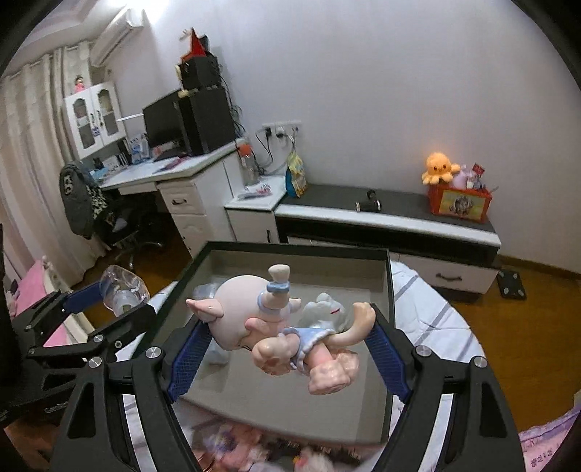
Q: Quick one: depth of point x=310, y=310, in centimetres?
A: 23.3
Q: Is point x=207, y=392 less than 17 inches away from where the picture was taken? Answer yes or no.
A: yes
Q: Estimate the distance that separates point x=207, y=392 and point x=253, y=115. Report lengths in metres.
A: 1.369
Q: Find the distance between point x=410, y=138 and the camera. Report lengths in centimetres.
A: 92.4
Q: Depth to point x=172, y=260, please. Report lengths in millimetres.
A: 1592
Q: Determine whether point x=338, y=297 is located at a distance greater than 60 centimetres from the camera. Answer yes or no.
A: no
